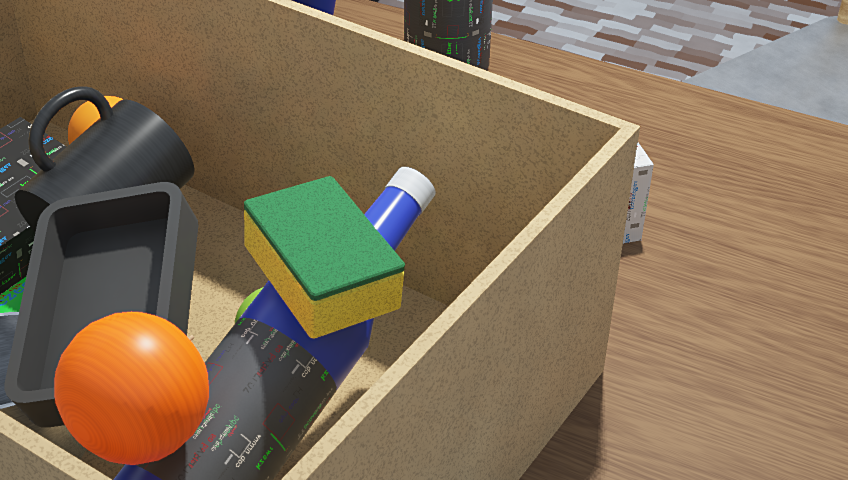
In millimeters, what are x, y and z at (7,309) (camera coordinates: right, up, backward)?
(-297, -50, -883)

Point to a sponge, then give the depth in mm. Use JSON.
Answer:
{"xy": [323, 256], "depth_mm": 721}

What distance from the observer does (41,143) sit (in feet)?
2.856

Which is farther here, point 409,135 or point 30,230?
point 30,230

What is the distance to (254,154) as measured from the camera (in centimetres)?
100.5

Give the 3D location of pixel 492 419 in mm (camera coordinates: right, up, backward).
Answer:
(41, -109, -749)

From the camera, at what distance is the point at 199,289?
980 mm

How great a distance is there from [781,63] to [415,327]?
1154 mm

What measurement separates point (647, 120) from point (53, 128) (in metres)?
0.556

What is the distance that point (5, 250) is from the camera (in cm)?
94.1

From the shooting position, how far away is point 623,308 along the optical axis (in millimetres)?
974

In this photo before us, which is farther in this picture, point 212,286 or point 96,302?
point 212,286

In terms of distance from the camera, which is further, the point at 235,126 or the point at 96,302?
the point at 235,126

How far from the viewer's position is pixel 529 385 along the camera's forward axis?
30.90 inches

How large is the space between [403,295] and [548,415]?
0.603 ft

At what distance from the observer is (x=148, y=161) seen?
893mm

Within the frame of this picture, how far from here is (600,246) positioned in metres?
0.803

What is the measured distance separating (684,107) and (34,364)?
68.3 cm
